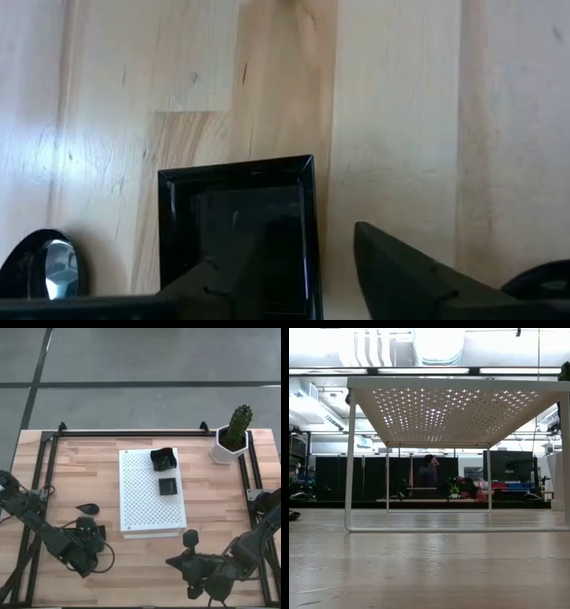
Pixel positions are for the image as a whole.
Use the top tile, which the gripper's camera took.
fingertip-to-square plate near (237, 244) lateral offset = Left: 0.022 m
